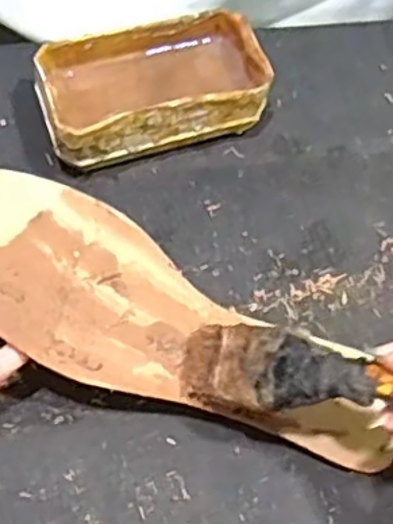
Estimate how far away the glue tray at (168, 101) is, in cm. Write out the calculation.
Opposite edges: (42, 113), (269, 60)
Physical span ~ 13.5 cm
Span in pixels = sqrt((269 - 42)**2 + (113 - 60)**2) = 233 px
Focal length ~ 780 px
Distance from the camera = focal length * physical span / span in pixels = 780 * 13.5 / 233 = 45.2 cm
